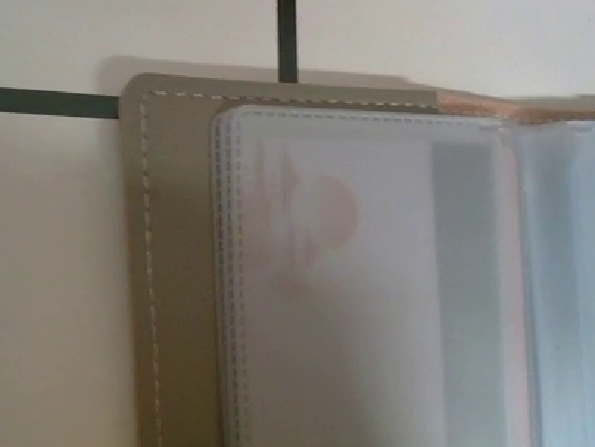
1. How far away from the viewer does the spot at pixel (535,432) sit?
approx. 10.6 cm
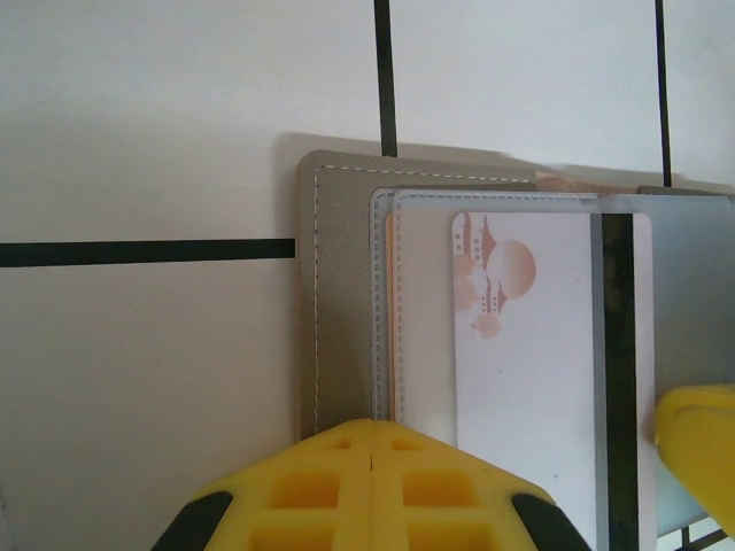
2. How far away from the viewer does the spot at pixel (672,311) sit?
approx. 12.0 cm
